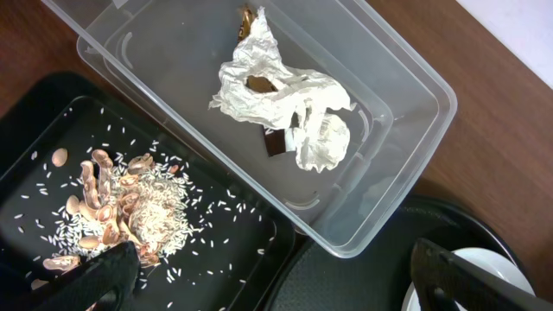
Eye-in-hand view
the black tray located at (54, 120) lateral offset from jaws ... 217 mm to the left.
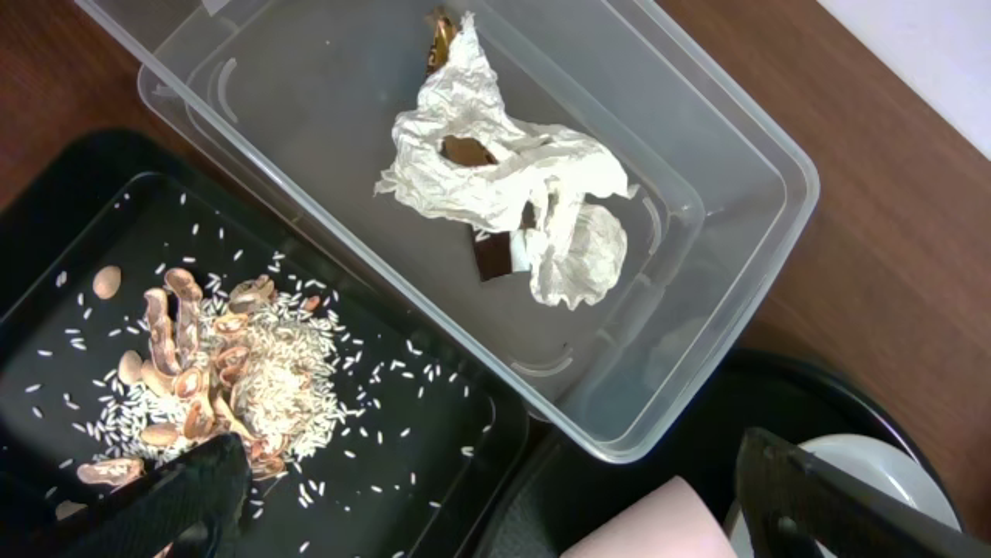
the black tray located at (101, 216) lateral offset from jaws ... 216 mm to the left.
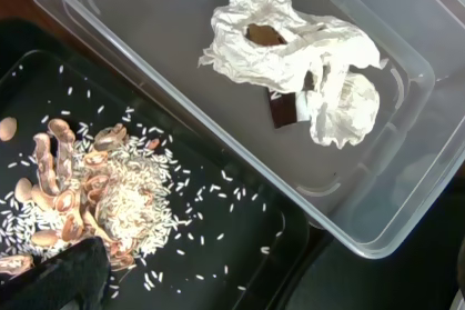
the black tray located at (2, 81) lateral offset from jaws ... 216 mm to the left.
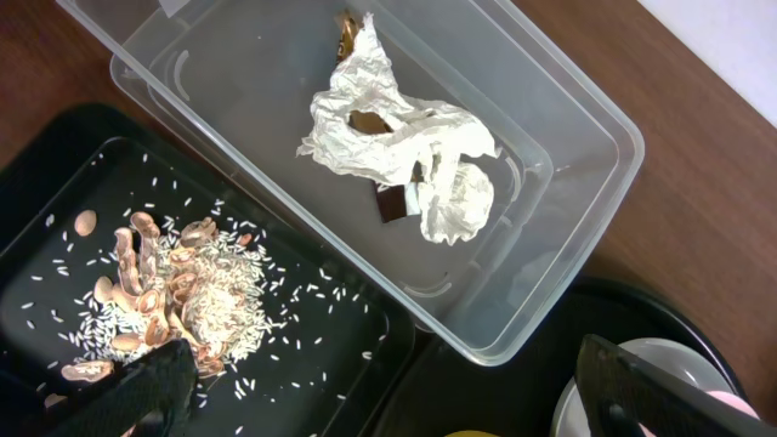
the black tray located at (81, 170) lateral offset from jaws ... 214 mm to the left.
